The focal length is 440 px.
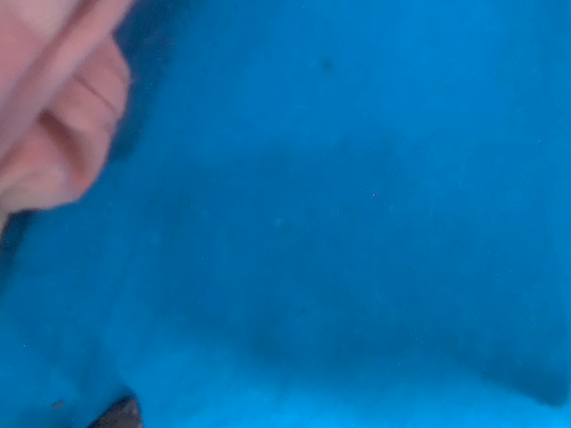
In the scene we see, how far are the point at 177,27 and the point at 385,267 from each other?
0.06 meters

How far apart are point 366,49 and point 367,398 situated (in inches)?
2.78

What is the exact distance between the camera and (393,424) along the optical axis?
102 mm

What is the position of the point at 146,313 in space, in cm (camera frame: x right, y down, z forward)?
(-2.8, 1.9, 9.9)

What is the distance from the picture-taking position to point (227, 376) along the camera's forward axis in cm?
10.1

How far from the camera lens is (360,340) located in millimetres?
97

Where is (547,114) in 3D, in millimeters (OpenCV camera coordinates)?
(53, -19, 80)

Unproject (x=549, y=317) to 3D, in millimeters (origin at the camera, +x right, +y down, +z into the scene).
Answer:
(59, 22, 92)

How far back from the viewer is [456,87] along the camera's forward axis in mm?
81

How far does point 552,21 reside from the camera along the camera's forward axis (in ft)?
0.25

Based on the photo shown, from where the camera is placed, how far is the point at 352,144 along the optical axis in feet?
0.28

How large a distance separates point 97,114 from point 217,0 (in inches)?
1.12

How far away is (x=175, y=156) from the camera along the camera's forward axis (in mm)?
90

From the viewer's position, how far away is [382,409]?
0.10 meters

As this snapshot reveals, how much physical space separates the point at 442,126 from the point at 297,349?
0.05 m

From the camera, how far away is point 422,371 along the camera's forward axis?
0.10 meters

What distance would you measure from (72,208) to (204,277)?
0.092ft
